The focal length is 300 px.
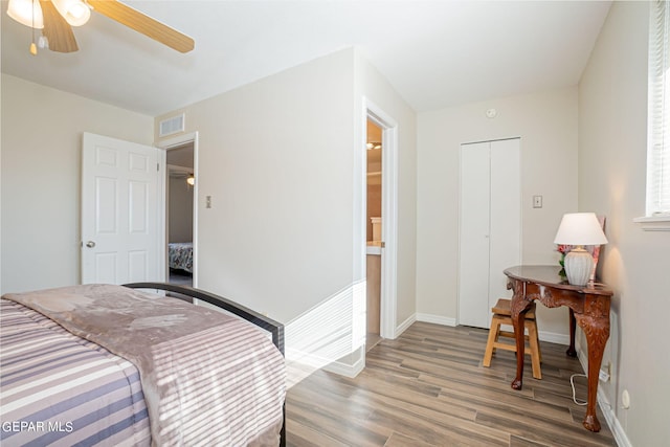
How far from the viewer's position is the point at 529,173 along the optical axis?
3072mm

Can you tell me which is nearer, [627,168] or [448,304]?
[627,168]

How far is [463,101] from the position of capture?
328cm

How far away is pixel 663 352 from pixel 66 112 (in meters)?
4.93

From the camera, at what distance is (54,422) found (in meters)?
0.73

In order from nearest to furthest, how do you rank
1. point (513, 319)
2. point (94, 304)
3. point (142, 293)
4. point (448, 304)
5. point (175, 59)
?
1. point (94, 304)
2. point (142, 293)
3. point (513, 319)
4. point (175, 59)
5. point (448, 304)

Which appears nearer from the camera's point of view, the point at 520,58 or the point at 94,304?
the point at 94,304

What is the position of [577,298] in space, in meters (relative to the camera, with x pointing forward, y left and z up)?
(1.78, -1.44, -0.45)

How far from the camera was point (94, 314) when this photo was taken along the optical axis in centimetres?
132

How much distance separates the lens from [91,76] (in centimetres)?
286

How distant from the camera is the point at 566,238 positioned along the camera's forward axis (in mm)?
1847

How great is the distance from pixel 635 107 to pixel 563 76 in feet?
5.11

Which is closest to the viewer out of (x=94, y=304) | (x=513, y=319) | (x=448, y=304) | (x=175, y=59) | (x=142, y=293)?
(x=94, y=304)

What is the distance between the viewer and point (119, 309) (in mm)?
1427

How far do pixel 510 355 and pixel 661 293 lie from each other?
1676 millimetres

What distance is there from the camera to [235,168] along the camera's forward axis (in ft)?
10.0

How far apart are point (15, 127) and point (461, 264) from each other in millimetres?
4735

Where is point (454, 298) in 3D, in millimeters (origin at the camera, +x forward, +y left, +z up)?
(3406, -1363, -857)

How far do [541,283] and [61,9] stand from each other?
2985mm

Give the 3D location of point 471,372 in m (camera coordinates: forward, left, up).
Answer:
(2.32, -1.06, -1.15)

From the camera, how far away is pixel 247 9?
195 centimetres

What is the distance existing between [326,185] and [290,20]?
1.17m

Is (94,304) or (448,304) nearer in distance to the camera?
(94,304)
